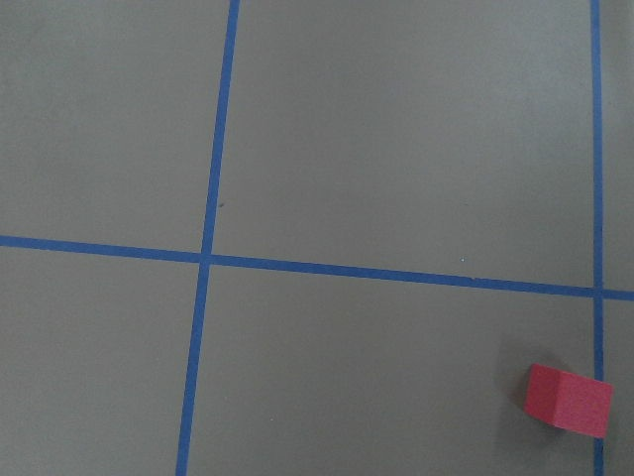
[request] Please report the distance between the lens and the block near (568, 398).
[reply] around 409 millimetres
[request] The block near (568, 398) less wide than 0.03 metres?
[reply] nope
